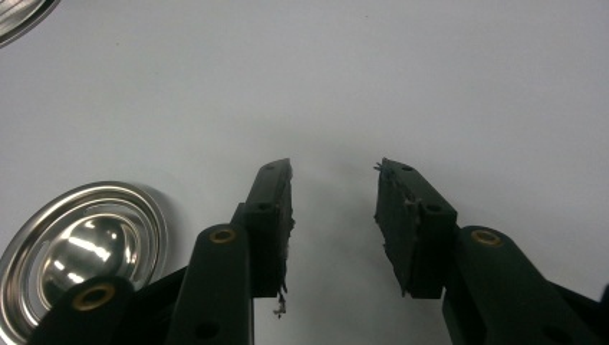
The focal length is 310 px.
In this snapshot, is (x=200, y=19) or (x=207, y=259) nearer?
(x=207, y=259)

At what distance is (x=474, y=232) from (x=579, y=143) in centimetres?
12.1

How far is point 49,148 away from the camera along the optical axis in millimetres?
183

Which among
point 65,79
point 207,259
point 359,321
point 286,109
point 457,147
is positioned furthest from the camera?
point 65,79

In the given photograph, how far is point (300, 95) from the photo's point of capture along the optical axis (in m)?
0.18

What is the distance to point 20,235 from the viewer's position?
14.0 cm

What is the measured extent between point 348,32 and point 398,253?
15.9 centimetres

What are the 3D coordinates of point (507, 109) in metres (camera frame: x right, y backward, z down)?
(0.104, -0.159, -0.032)

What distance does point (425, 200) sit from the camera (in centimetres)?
7.6

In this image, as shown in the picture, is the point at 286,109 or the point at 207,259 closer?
the point at 207,259

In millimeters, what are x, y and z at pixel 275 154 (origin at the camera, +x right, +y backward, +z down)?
(-15, -163, -9)

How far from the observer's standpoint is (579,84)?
161 millimetres

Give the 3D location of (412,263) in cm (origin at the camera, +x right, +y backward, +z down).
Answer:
(2.6, -7.5, 2.2)

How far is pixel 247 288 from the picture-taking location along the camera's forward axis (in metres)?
0.06

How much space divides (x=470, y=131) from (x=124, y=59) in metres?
0.22

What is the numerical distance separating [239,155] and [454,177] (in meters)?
0.11

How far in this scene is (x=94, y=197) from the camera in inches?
5.85

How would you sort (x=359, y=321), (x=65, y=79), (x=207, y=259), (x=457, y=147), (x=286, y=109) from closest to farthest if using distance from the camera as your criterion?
(x=207, y=259) → (x=359, y=321) → (x=457, y=147) → (x=286, y=109) → (x=65, y=79)

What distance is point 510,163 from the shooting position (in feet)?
0.48

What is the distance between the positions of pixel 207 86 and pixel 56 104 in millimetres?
101

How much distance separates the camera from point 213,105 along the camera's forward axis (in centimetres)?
18.3

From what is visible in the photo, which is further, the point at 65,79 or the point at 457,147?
the point at 65,79

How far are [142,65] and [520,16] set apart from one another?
0.24 m
